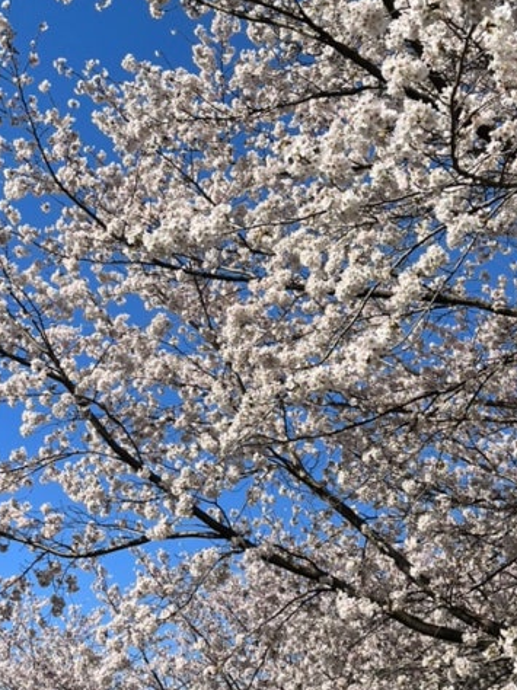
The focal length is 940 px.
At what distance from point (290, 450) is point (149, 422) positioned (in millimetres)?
1154

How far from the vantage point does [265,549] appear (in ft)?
17.2

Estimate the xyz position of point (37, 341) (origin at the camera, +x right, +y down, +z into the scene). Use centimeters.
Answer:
(-137, -2, 572)

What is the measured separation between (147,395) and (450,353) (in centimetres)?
198

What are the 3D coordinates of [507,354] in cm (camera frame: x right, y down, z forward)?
(115, 5, 450)

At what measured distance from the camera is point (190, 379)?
5.99 m

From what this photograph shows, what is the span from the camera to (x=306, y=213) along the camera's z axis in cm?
378

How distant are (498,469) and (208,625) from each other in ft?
18.6

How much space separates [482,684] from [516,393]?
190 cm

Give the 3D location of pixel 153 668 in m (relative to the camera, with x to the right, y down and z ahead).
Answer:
(-1.27, 3.91, 11.21)

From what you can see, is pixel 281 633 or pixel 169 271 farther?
pixel 281 633

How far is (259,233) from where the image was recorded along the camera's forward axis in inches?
159

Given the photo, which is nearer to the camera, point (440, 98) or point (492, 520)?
point (440, 98)

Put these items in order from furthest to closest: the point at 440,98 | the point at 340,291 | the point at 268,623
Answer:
1. the point at 268,623
2. the point at 340,291
3. the point at 440,98

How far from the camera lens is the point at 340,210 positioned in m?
3.35

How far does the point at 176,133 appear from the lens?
5.89m

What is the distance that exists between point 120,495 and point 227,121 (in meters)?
2.38

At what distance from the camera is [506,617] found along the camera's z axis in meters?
5.66

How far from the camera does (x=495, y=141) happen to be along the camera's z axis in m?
3.16

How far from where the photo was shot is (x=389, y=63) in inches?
120

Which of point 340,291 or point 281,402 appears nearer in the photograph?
point 340,291

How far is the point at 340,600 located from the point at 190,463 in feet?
3.81

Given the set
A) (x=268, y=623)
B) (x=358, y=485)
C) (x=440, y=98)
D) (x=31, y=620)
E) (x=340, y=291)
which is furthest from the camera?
(x=31, y=620)
